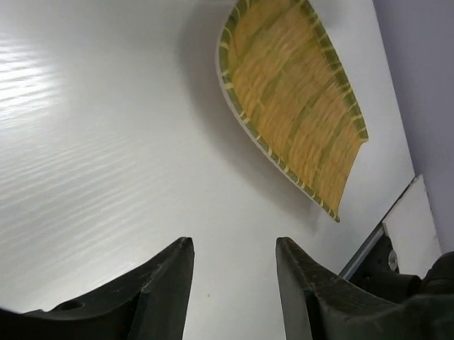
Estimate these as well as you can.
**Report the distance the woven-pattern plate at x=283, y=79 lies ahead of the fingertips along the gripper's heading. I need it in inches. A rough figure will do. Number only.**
9

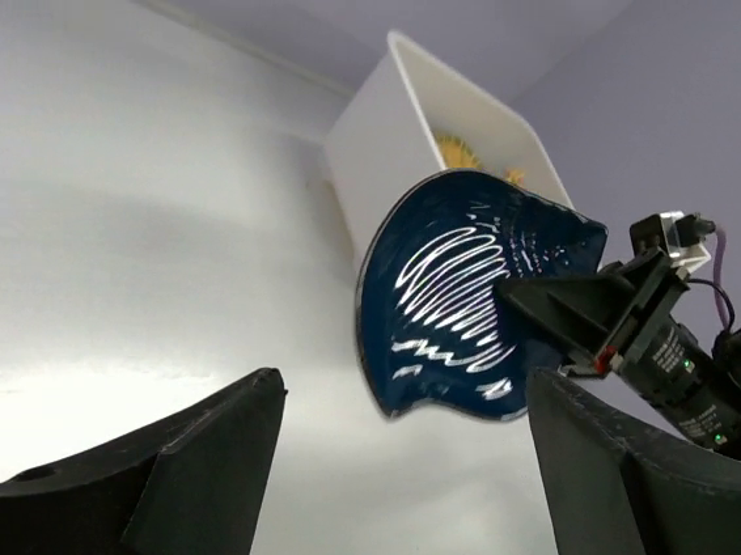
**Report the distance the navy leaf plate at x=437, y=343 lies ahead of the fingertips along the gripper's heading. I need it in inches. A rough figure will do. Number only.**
4

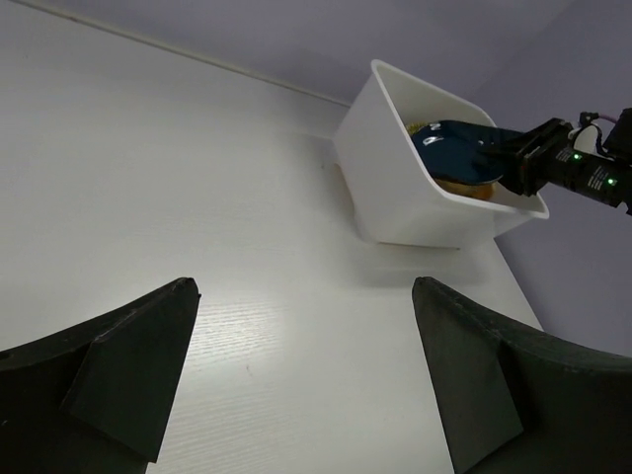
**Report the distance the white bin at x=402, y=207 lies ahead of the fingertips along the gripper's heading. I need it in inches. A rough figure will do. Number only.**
12

